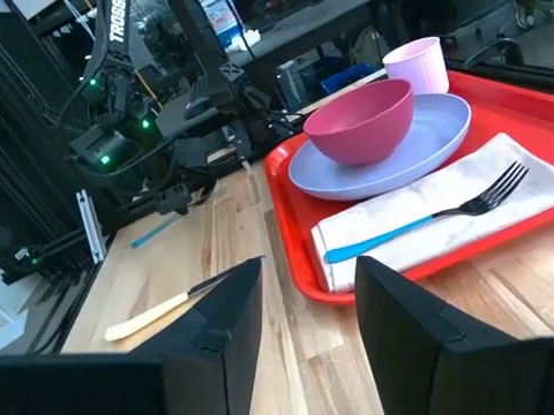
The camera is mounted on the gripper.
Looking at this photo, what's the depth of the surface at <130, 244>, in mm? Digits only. 687
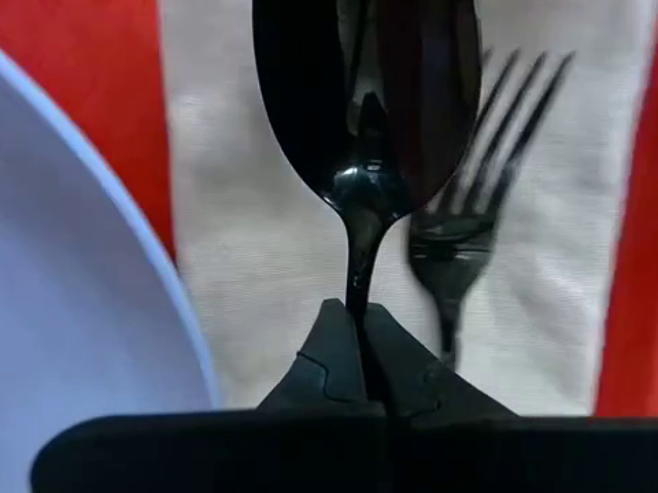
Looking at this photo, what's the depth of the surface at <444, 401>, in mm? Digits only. 62
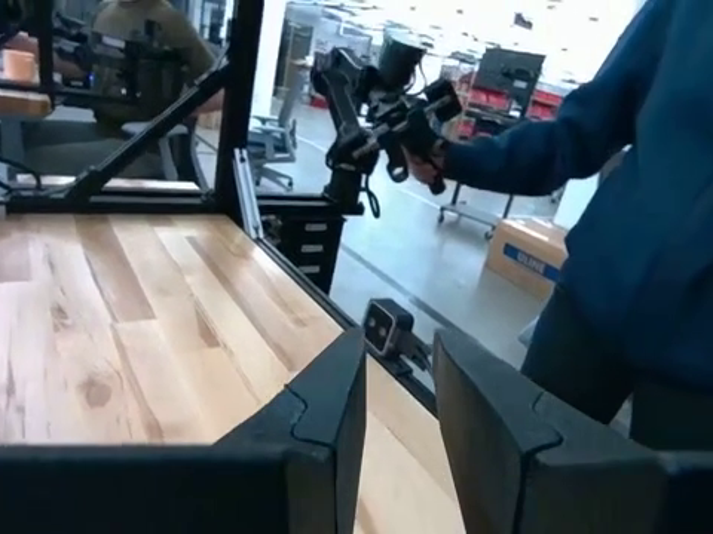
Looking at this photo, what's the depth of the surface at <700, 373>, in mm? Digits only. 517
